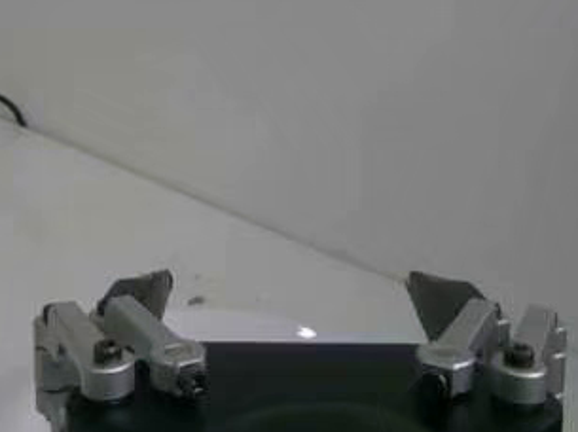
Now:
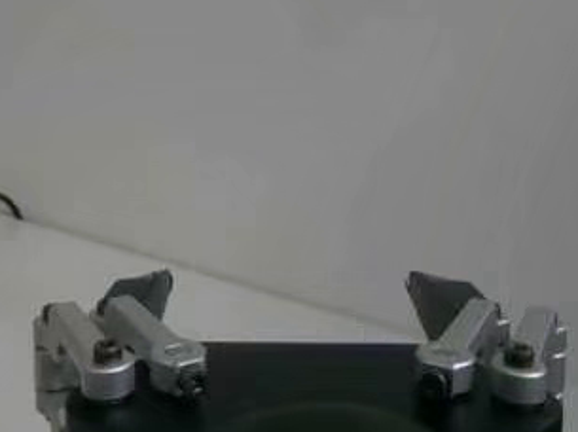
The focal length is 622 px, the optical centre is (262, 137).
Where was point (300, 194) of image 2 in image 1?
[306, 127]
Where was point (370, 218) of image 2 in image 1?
[376, 160]
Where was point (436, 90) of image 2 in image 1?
[462, 27]
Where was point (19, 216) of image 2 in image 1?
[23, 124]
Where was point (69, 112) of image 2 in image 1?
[78, 22]
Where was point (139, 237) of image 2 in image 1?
[138, 158]
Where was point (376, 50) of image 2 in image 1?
out of view
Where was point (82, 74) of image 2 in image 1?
out of view
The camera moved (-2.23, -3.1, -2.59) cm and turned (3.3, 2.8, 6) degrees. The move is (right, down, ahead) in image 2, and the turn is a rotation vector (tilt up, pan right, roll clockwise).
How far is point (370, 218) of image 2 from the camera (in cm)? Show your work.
In image 1: (376, 160)
Lens distortion: small
Corrected for the turn = (376, 160) rotated by (-3.3, -2.8, -6) degrees = (349, 185)
Shift in y = 185 − 218 = -33 px
Pixels from centre = 185 − 137 = 48 px
Depth = (focal length × move down − pixels from centre × move ahead) / shift = (622 × (-3.1) − 48 × (-2.59)) / (-33) = (-1928.2 − (-124.32)) / (-33) = -1803.88 / (-33) = 54.7 cm
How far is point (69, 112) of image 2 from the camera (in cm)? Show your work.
In image 1: (78, 22)
Lens distortion: small
Corrected for the turn = (78, 22) rotated by (-3.3, -2.8, -6) degrees = (37, 79)
Shift in y = 79 − 112 = -33 px
Pixels from centre = 79 − 137 = -58 px
Depth = (focal length × move down − pixels from centre × move ahead) / shift = (622 × (-3.1) − (-58) × (-2.59)) / (-33) = (-1928.2 − 150.22) / (-33) = -2078.42 / (-33) = 63.0 cm
